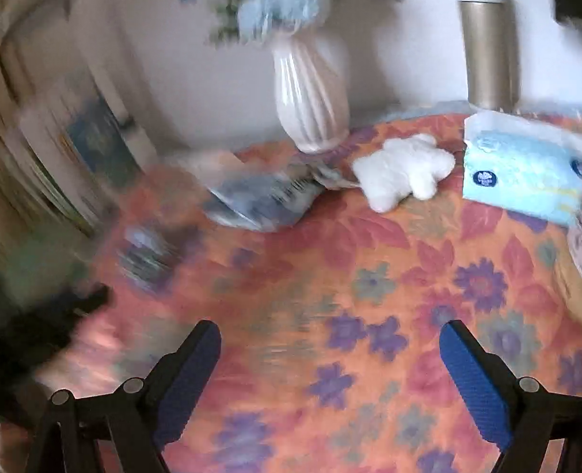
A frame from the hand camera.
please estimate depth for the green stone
I don't see the green stone anywhere in the frame.

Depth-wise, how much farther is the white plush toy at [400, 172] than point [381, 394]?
About 9.1cm

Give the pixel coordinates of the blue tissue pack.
[524, 176]

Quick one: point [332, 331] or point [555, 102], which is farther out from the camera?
Point [555, 102]

